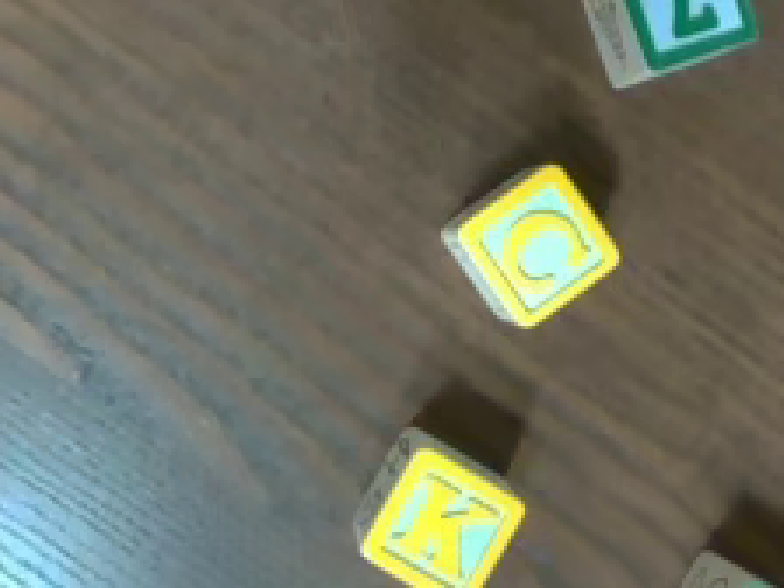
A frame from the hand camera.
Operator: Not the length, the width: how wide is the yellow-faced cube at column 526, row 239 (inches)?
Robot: Approx. 1.2 inches
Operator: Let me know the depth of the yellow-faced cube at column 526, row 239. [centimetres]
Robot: Approx. 27.0 centimetres
